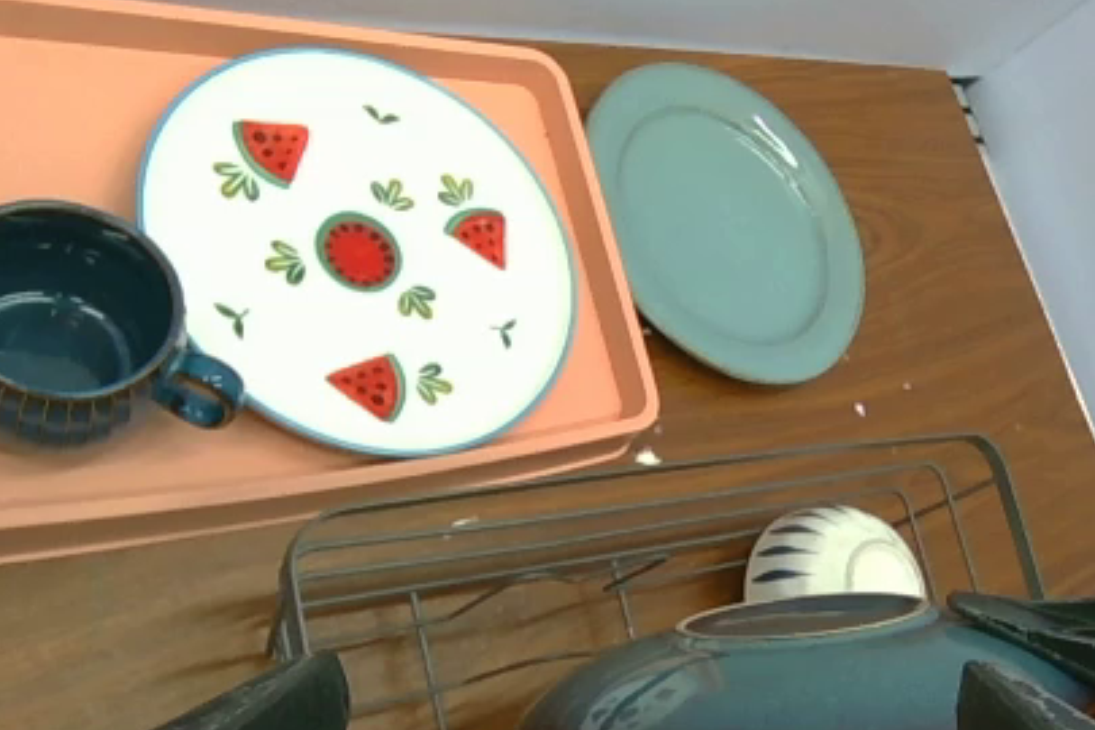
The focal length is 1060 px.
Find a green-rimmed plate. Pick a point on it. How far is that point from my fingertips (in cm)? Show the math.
Where the fingertips would meet: at (646, 669), depth ≈ 14.8 cm
Green-rimmed plate: at (736, 236), depth ≈ 67.1 cm
Forward = object depth − fingertip depth = 67.1 − 14.8 = 52.3 cm
Right of the fingertips ≈ 2.9 cm
Down from the fingertips ≈ -18.9 cm
Distance = √(forward² + right² + down²) = √(52.3² + 2.9² + (-18.9)²) = 55.7 cm
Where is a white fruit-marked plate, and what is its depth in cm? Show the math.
Pixel: (371, 255)
Opposite edges: (191, 86), (520, 415)
Size in the image = √((520 − 191)² + (415 − 86)²) = 465 px
Physical size ≈ 20.1 cm
Distance from the camera = focal length × physical size ÷ size in the image = 1060 × 20.1 ÷ 465 = 45.8 cm
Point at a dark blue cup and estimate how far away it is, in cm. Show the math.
Pixel: (52, 323)
Opposite edges: (56, 202), (89, 443)
Size in the image = √((89 − 56)² + (443 − 202)²) = 243 px
Physical size ≈ 8.5 cm
Distance from the camera = focal length × physical size ÷ size in the image = 1060 × 8.5 ÷ 243 = 37.1 cm
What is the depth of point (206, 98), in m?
0.46
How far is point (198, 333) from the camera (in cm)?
43.3
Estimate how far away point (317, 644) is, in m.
0.46
